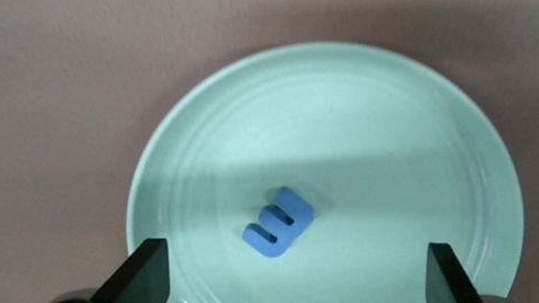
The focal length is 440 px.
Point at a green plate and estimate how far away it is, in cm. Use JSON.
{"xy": [188, 150], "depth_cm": 22.5}
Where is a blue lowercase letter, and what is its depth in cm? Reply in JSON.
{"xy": [280, 223], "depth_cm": 23.5}
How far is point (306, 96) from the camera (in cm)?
22.6
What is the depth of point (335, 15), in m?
0.226
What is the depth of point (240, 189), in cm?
23.8
